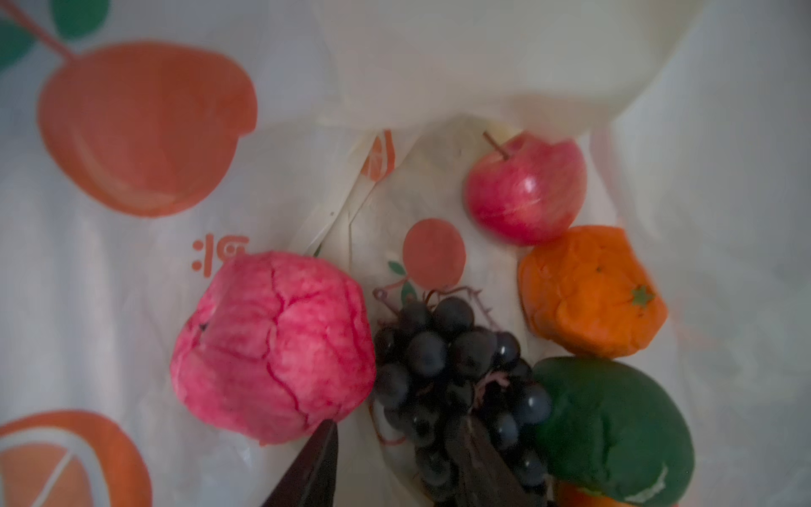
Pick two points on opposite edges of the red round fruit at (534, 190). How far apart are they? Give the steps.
Actual size ~ 6.9 cm
Endpoints: (466, 180), (584, 199)
Size in pixels = sqrt((584 - 466)**2 + (199 - 180)**2) = 120 px
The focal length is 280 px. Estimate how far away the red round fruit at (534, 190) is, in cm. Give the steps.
Depth = focal length * actual size / size in pixels = 280 * 6.9 / 120 = 16.1 cm
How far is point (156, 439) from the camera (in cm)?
12.5
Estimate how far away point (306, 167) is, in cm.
16.5
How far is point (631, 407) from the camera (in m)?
0.13
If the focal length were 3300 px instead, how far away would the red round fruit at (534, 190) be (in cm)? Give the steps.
Depth = focal length * actual size / size in pixels = 3300 * 6.9 / 120 = 189.8 cm
